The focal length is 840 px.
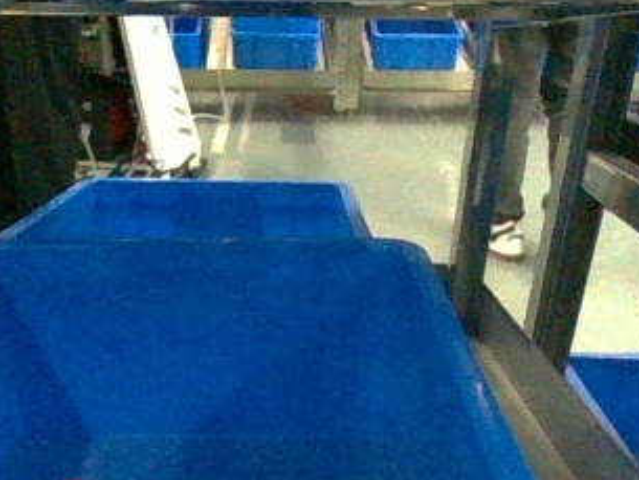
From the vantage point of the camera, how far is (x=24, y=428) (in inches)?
24.69

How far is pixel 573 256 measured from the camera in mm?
1018

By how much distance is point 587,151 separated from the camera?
978 millimetres

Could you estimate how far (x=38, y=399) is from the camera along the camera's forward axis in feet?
2.087

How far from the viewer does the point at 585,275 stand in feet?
3.379

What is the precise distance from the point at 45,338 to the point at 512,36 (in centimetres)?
62.3

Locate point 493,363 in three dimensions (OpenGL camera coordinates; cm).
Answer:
(18.5, -13.5, -91.2)

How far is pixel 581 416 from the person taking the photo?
73.3 centimetres

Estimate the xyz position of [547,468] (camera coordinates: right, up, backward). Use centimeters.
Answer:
(20.0, -20.2, -73.7)

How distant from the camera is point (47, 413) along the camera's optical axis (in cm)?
63.9

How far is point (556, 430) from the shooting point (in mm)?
774

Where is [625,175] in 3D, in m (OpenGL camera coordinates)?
(0.309, 0.064, -0.890)

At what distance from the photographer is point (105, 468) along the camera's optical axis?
606 mm
